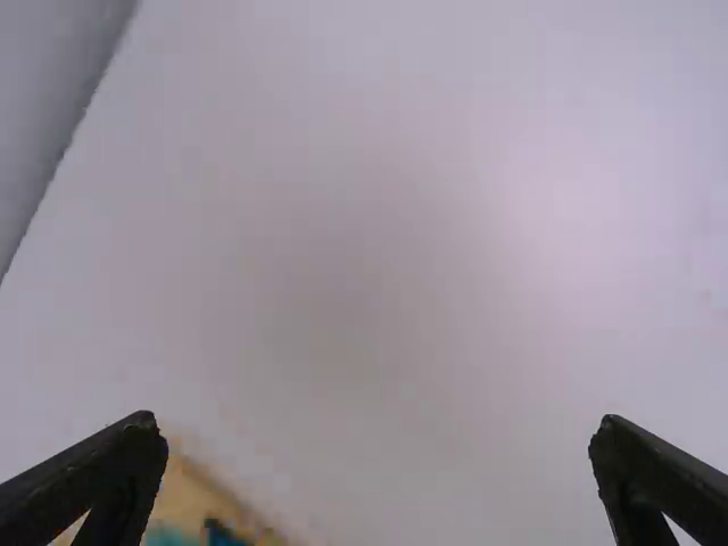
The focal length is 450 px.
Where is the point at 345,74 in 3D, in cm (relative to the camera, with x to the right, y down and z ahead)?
(-1.5, -10.8, 23.5)

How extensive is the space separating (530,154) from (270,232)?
5.86 inches

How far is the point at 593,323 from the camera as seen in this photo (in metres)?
0.236

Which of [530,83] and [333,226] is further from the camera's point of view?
[333,226]

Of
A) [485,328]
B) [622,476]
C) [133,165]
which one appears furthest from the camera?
[133,165]

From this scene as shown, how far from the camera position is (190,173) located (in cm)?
26.1

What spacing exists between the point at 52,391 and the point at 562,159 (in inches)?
14.20

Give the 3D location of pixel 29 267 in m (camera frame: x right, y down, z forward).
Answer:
(-0.231, -0.006, 0.294)

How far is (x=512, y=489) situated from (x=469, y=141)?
0.661ft

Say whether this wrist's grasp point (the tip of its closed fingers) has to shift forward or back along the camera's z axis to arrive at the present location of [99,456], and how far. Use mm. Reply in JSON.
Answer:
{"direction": "back", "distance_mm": 21}

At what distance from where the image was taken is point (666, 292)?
226 millimetres

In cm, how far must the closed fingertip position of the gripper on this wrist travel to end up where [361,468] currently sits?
20.1

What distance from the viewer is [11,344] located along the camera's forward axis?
1.011ft

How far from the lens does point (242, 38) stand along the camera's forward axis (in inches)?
9.51

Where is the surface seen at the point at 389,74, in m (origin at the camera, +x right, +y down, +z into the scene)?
(0.008, -0.106, 0.231)

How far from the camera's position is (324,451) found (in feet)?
0.915

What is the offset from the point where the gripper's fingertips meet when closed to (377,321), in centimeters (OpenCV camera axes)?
(0.1, -0.9, 16.2)

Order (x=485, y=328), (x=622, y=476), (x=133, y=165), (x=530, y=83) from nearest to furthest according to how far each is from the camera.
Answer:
(x=622, y=476), (x=530, y=83), (x=485, y=328), (x=133, y=165)

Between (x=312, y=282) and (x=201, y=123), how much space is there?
0.112m

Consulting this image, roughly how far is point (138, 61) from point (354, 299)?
187 mm

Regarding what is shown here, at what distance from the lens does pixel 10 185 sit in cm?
28.9

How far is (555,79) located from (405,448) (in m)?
0.220

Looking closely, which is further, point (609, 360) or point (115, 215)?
point (115, 215)

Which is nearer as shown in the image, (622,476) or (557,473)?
(622,476)

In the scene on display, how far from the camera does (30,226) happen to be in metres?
0.288

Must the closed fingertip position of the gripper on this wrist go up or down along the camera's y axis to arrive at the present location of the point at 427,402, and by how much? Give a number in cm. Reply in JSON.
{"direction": "down", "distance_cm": 3.9}

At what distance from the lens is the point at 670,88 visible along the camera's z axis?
20.9 centimetres
